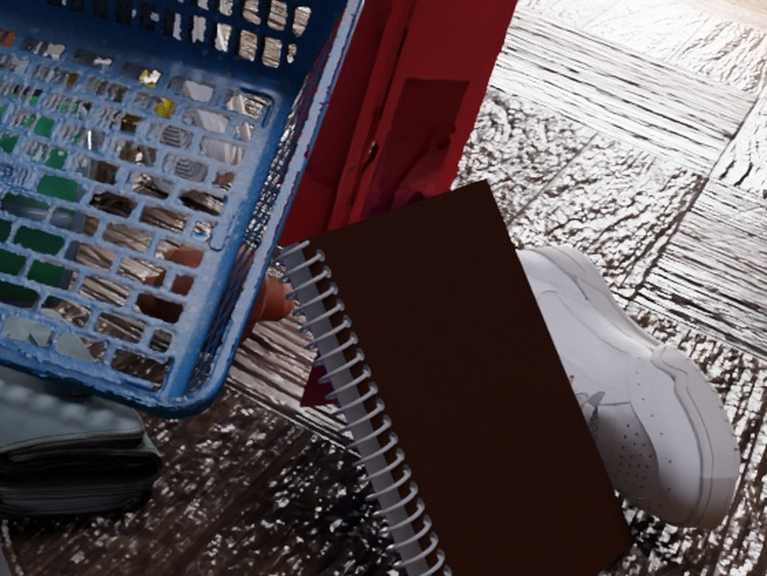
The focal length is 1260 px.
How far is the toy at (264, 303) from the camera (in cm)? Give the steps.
Edge pixels: (145, 278), (287, 316)
Real size ≈ 9.0 cm
Size in pixels = √((287 - 145)² + (316 - 278)²) = 147 px
Depth = focal length · real size / size in pixels = 1260 · 9.0 / 147 = 77.1 cm
